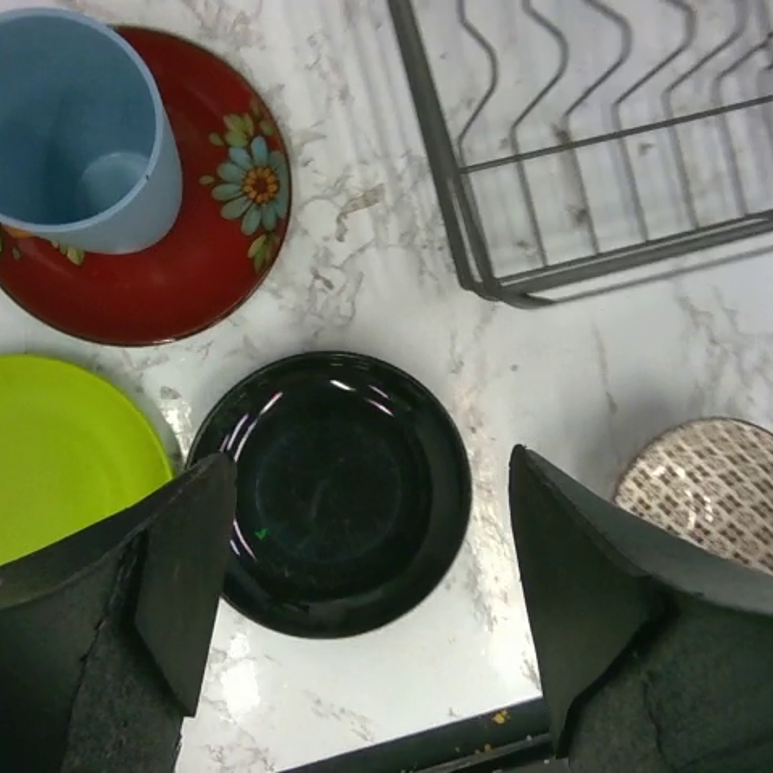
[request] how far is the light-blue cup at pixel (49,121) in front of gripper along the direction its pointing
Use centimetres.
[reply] 18.5 cm along the approach axis.
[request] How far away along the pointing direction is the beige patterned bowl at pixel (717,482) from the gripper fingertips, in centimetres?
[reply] About 8.7 cm along the axis.
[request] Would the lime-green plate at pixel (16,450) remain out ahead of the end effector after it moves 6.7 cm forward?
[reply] yes
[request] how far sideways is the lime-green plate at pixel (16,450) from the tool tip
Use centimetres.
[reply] 18.2 cm to the left, approximately.
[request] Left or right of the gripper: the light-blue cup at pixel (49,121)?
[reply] Left, judging by the image.
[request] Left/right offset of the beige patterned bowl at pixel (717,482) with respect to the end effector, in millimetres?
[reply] Around 176 mm to the right.
